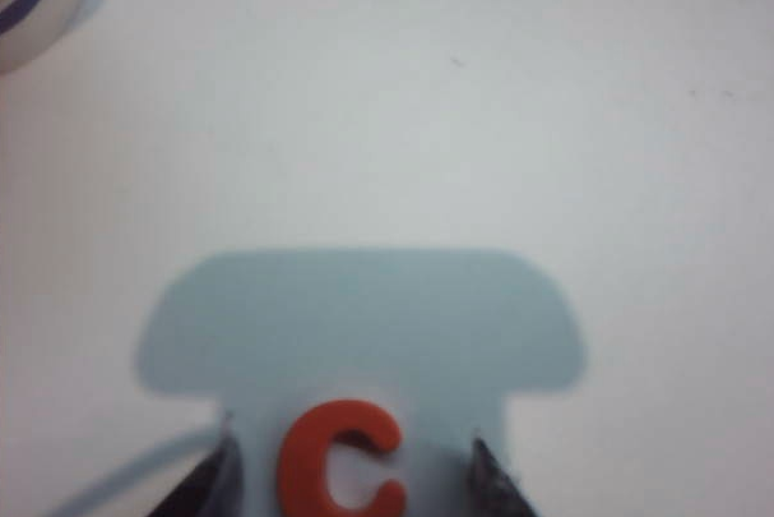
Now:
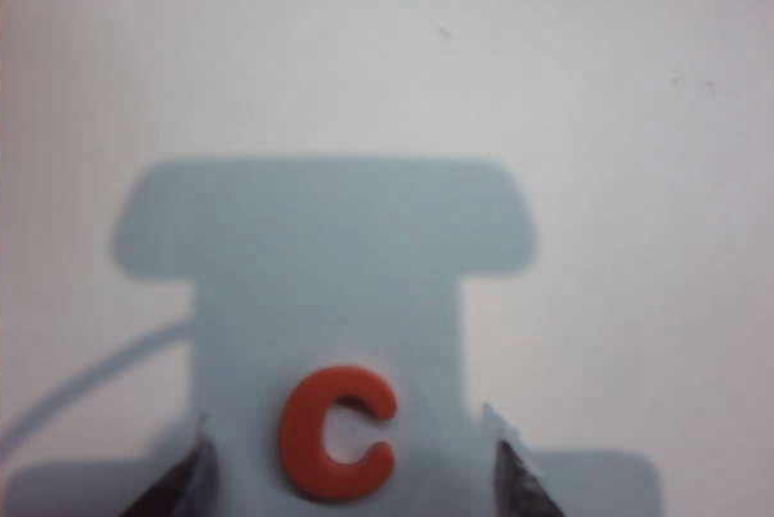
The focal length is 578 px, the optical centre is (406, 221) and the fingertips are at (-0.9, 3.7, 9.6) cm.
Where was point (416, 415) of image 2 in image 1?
[421, 441]
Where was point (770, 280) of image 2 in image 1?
out of view
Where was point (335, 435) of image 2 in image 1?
[338, 477]
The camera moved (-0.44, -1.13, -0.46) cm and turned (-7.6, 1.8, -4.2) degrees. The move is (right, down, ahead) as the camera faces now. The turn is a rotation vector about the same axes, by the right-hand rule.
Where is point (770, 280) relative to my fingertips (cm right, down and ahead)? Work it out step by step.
In image 1: out of view, so can't triangulate
Depth ≈ 12.6 cm
Right of the camera = (x − centre x) × depth ÷ focal length = (770 − 406) × 12.6 ÷ 578 = 7.9 cm
Down from the camera = (y − centre y) × depth ÷ focal length = (280 − 221) × 12.6 ÷ 578 = 1.3 cm
From the fingertips = (right, down, depth) − fingertips = (7.9, 1.3, 12.6) − (-0.9, 3.7, 9.6) = (8.8, -2.4, 3.0) cm
Between the fingers? no
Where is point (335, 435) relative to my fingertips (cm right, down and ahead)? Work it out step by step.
In image 1: (338, 477)
Lens distortion: small
Corrected for the turn = (338, 477) rotated by (7.6, -1.8, 4.2) degrees = (308, 385)
Shift in y = 385 − 435 = -50 px
Pixels from centre = 385 − 221 = 164 px
Depth = (focal length × move down − pixels from centre × move ahead) ÷ shift = (578 × (-1.13) − 164 × (-0.46)) ÷ (-50) = (-653.14 − (-75.44)) ÷ (-50) = -577.7 ÷ (-50) = 11.6 cm
Right of the camera = (x − centre x) × depth ÷ focal length = (335 − 406) × 11.6 ÷ 578 = -1.4 cm
Down from the camera = (y − centre y) × depth ÷ focal length = (435 − 221) × 11.6 ÷ 578 = 4.3 cm
From the fingertips = (right, down, depth) − fingertips = (-1.4, 4.3, 11.6) − (-0.9, 3.7, 9.6) = (-0.5, 0.6, 2.0) cm
Between the fingers? maybe
